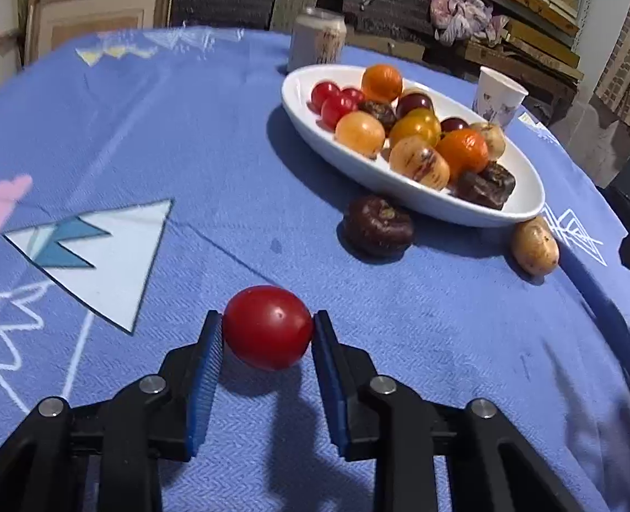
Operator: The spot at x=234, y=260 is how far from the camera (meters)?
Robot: 0.17 meters
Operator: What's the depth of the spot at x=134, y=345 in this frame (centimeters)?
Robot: 13 centimeters
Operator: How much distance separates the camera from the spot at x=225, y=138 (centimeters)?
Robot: 25 centimeters
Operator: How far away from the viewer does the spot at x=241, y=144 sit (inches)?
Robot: 10 inches
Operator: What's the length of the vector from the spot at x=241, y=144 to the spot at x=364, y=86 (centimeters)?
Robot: 17 centimeters
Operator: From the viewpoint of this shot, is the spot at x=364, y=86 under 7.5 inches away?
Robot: no
